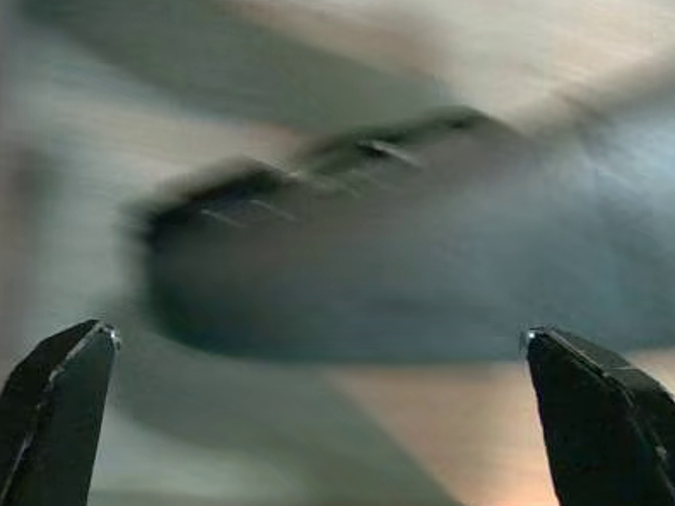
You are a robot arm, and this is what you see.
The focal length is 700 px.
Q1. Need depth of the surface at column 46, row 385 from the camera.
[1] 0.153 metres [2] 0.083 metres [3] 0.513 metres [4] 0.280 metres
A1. 2

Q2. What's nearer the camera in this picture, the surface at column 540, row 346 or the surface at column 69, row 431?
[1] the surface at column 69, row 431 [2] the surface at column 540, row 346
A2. 1

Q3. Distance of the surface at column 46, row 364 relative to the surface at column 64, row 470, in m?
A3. 0.014 metres

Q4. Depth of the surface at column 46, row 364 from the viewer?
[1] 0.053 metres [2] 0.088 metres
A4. 2

